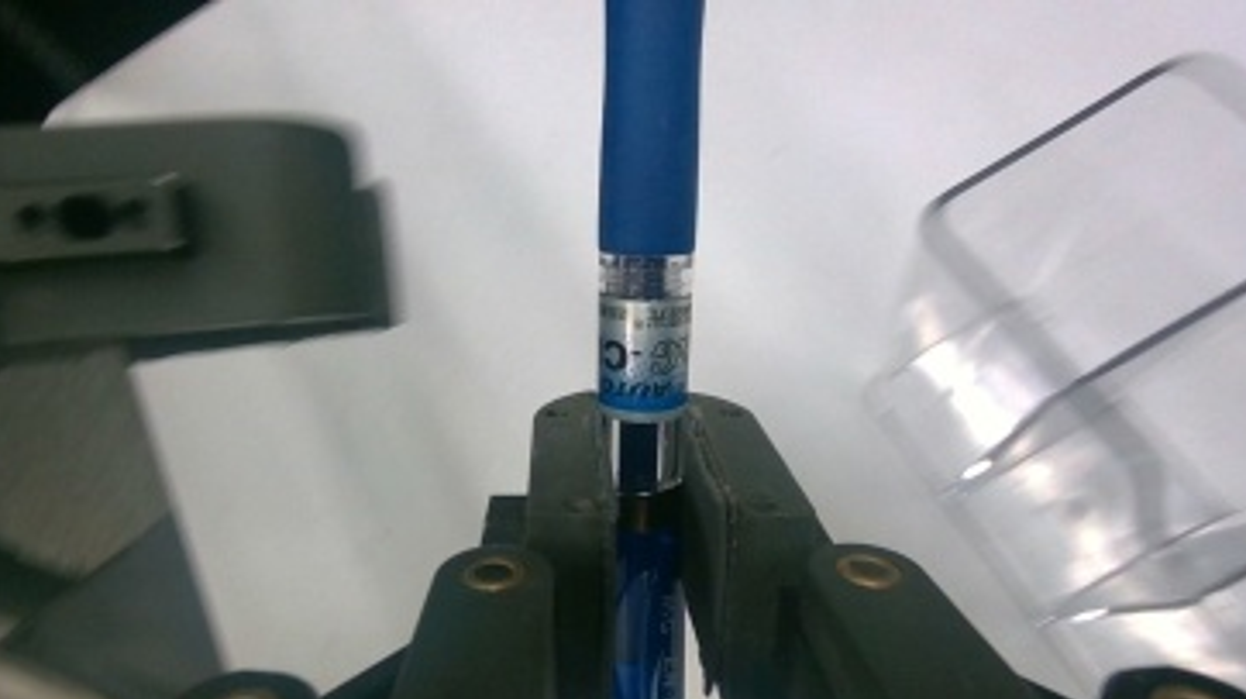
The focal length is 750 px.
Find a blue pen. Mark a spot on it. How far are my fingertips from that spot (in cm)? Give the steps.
Where the fingertips would meet: at (632, 455), depth: about 11.2 cm
Blue pen: at (645, 156), depth: about 8.6 cm
Forward = object depth - fingertip depth = 8.6 - 11.2 = -2.6 cm
Right of the fingertips: about -0.1 cm
Down from the fingertips: about -3.6 cm
Distance = sqrt(forward^2 + right^2 + down^2) = sqrt((-2.6)^2 + (-0.1)^2 + (-3.6)^2) = 4.4 cm
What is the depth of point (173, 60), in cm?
37.2
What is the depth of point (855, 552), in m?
0.075
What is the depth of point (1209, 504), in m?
0.206
